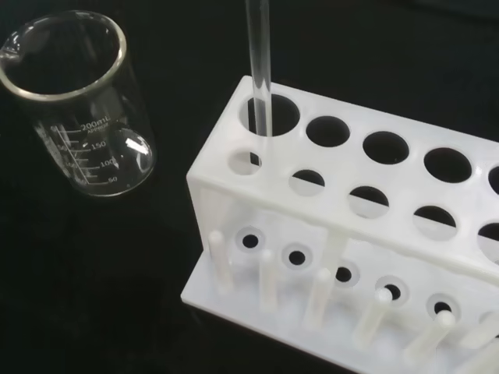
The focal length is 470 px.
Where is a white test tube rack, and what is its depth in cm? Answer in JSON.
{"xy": [300, 262], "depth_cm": 28.8}
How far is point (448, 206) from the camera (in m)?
0.21
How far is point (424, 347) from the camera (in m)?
0.22
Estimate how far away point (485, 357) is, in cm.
21.2
